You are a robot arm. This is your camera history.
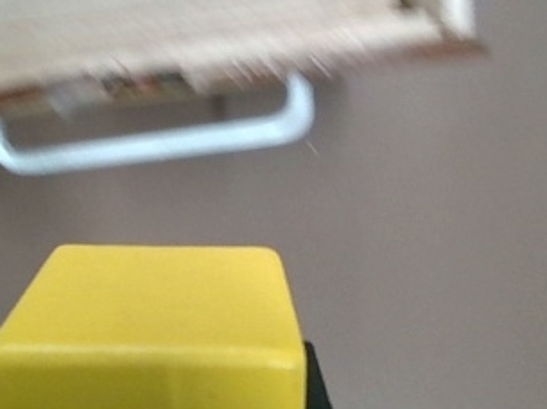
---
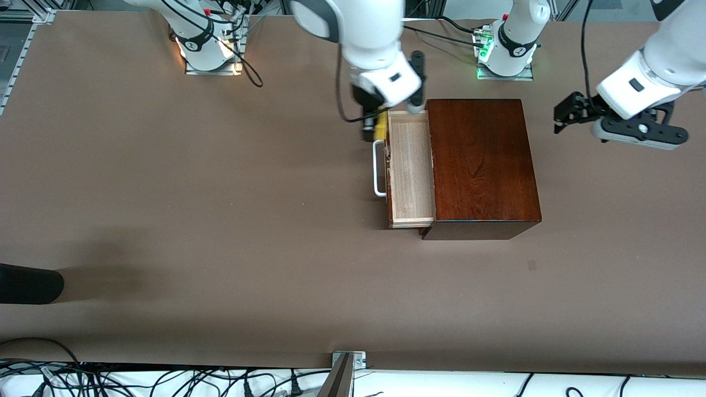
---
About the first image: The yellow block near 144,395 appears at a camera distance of 11.2 centimeters.
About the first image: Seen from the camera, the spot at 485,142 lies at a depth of 54.6 centimeters.
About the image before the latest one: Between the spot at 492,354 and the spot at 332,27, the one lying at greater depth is the spot at 492,354.
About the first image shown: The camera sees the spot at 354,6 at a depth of 38.5 centimeters.
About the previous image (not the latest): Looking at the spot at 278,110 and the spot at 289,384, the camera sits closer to the spot at 289,384.
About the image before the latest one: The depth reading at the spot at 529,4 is 52.9 centimeters.
